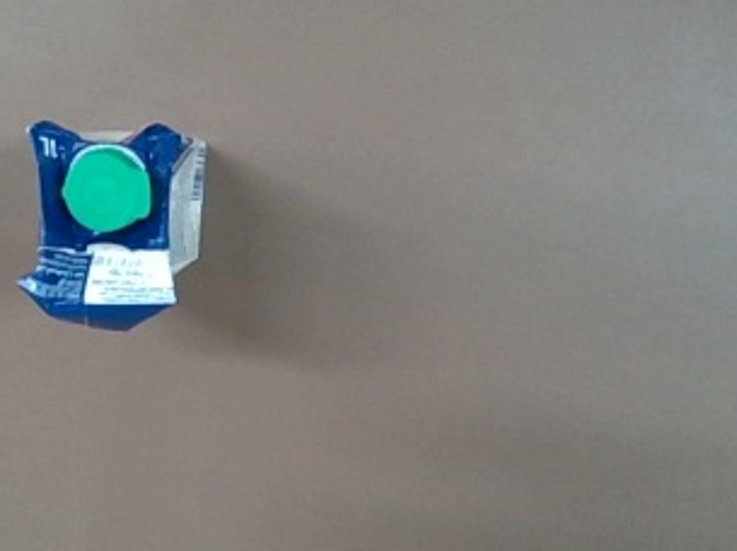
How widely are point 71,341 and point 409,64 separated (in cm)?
26.1

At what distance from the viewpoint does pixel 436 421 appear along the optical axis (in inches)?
23.07

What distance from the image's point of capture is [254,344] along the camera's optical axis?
22.23 inches

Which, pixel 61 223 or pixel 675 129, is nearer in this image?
pixel 61 223

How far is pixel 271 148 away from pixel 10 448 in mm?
244

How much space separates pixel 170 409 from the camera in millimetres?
563

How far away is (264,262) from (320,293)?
0.126ft

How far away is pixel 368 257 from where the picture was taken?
0.57m

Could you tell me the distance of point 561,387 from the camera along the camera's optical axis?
594mm

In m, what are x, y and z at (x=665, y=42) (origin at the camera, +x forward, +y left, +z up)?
(0.576, -0.171, 0.137)

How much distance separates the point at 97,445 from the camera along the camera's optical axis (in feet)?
1.83

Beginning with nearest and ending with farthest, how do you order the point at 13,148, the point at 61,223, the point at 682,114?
the point at 61,223, the point at 13,148, the point at 682,114

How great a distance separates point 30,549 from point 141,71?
0.996ft

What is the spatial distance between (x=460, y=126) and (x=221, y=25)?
0.15 meters

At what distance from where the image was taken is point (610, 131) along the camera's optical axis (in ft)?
1.90

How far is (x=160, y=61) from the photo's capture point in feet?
1.76

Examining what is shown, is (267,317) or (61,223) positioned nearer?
(61,223)

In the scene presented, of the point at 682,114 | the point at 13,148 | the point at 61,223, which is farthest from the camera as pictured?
the point at 682,114

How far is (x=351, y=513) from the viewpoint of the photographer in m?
0.59

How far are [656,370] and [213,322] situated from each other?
10.67 inches

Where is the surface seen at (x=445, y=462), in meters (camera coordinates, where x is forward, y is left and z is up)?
(0.590, -0.046, -0.115)

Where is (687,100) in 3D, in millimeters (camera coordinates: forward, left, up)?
(582, -185, 103)
